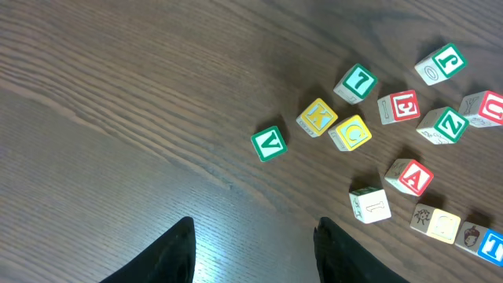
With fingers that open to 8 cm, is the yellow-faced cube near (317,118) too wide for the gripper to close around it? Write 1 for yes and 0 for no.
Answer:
0
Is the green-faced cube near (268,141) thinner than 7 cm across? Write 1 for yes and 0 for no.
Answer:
1
